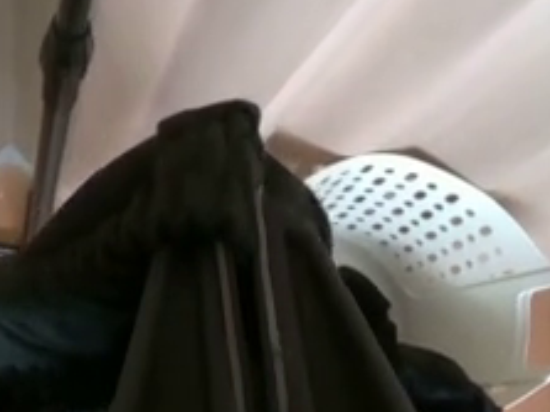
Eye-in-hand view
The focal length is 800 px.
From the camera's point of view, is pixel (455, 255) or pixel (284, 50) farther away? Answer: Pixel (455, 255)
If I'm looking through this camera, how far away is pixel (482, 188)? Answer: Approx. 1.22 m
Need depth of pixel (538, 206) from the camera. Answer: Approx. 1.24 m
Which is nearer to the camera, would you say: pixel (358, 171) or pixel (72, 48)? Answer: Pixel (72, 48)
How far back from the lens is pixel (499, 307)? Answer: Approx. 1.24 m
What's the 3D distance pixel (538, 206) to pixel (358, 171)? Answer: Approx. 0.27 m
